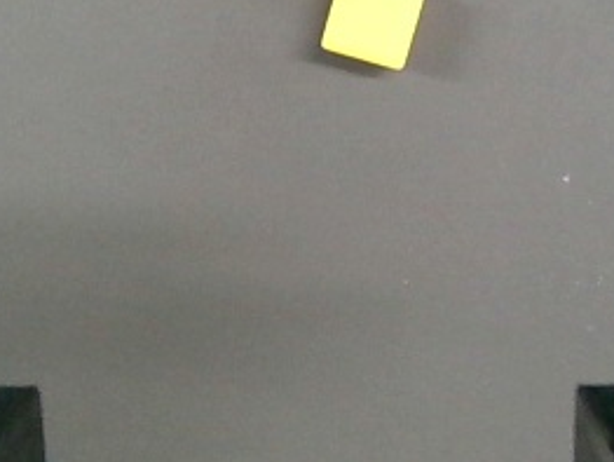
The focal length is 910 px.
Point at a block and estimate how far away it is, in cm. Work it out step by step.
Pixel: (373, 22)
Edge pixels: (329, 5), (416, 30)
Apparent size = sqrt((416 - 329)^2 + (30 - 5)^2) = 91 px
True size ≈ 5.3 cm
Distance from the camera = focal length * true size / apparent size = 910 * 5.3 / 91 = 53.0 cm
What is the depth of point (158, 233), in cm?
59.9
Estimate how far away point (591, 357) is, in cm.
60.0
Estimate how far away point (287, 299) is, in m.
0.60
